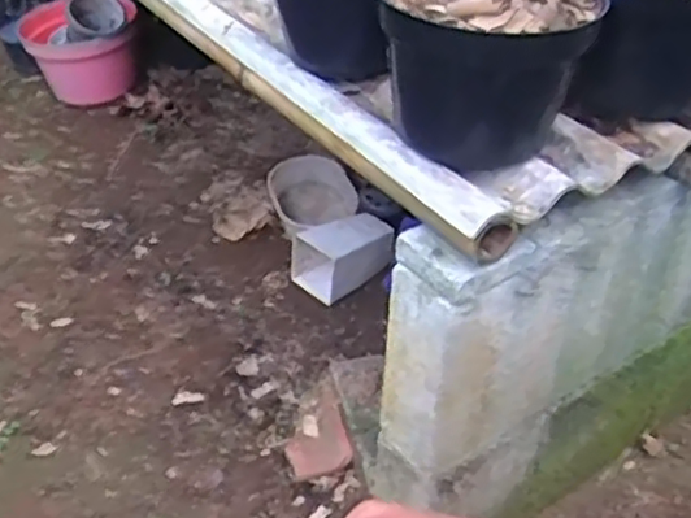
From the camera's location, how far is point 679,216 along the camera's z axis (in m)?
0.79

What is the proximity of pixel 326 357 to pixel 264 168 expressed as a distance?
47.8 cm

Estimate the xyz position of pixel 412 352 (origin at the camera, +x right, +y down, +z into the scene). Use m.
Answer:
(0.057, 0.079, 0.709)

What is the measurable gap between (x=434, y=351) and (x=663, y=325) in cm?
33.8

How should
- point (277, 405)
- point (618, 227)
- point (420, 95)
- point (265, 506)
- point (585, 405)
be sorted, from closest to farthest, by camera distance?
1. point (420, 95)
2. point (618, 227)
3. point (585, 405)
4. point (265, 506)
5. point (277, 405)

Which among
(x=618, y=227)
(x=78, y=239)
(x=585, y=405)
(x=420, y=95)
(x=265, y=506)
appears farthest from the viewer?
(x=78, y=239)

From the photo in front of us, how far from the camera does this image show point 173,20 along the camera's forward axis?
96.4 cm

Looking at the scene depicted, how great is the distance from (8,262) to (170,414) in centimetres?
40.3

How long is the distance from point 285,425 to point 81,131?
81.9cm

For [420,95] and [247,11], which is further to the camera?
[247,11]

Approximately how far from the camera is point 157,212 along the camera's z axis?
4.531ft

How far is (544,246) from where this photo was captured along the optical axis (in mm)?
680

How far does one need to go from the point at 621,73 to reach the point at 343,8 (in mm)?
257

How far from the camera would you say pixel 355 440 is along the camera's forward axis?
38.07 inches

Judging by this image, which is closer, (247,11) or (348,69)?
(348,69)

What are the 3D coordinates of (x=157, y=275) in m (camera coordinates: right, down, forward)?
(-0.283, 0.025, 1.261)

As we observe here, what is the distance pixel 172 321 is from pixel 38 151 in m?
0.55

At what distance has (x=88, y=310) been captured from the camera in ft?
3.95

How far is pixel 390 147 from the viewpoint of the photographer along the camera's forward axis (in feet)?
2.26

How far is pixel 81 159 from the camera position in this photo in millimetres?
1507

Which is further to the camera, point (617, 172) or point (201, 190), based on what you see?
point (201, 190)

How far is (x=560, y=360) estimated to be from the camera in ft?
2.58

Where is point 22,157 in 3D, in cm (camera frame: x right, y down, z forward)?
(-58.5, -18.4, 151.0)
